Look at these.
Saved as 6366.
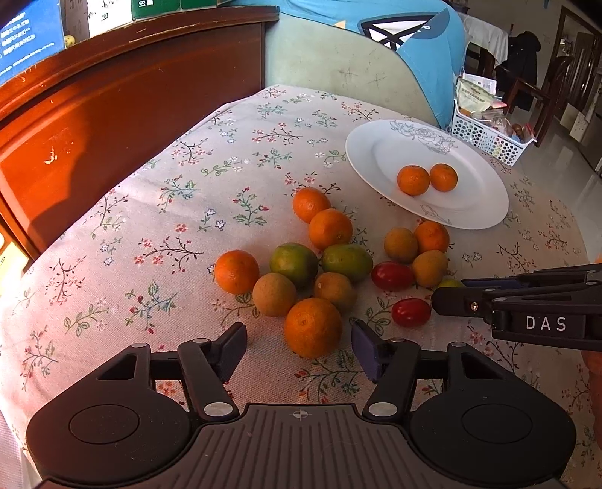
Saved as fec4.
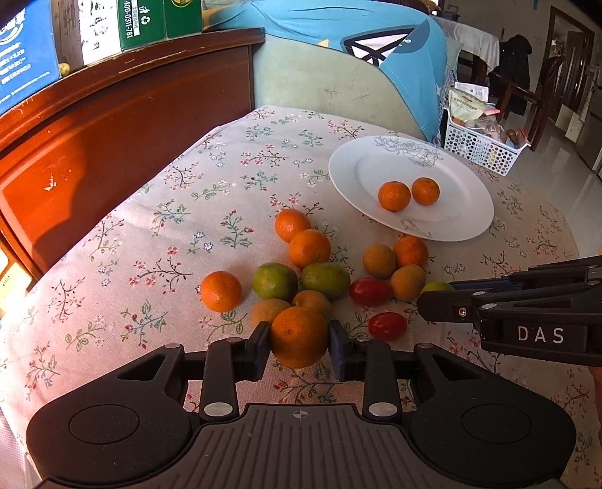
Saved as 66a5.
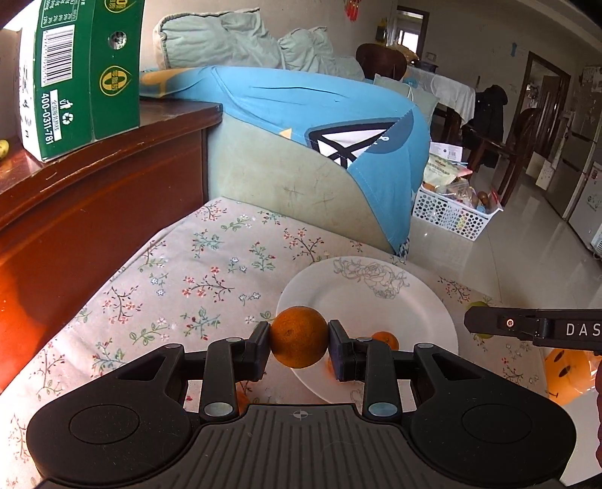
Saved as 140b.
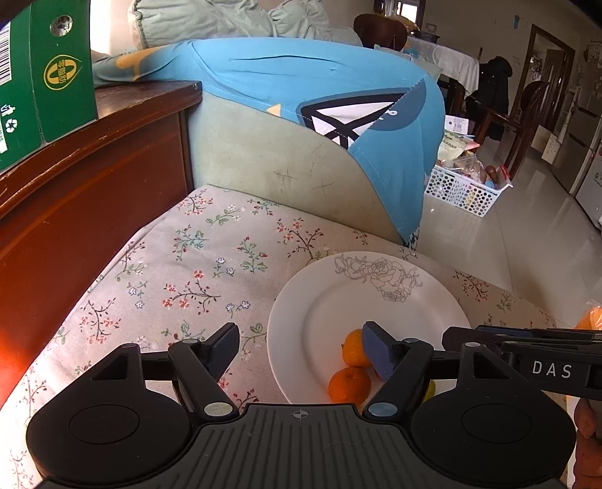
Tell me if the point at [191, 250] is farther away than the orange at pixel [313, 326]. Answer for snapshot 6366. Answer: yes
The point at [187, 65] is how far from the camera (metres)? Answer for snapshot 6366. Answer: 0.270 metres from the camera.
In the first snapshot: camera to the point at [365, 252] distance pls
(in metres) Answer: 0.192 metres from the camera.
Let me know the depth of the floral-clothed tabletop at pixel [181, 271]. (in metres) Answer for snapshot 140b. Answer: Depth: 0.283 metres.
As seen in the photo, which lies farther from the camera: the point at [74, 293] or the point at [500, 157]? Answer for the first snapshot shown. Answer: The point at [500, 157], I'd say.
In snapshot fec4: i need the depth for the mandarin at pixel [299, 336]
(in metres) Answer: About 0.130 metres from the camera.
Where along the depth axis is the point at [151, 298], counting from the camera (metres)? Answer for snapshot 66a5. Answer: Close to 0.284 metres.
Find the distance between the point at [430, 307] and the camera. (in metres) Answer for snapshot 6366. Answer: 0.187 metres from the camera.
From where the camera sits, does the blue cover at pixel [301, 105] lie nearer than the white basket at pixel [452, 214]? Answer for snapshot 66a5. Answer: yes
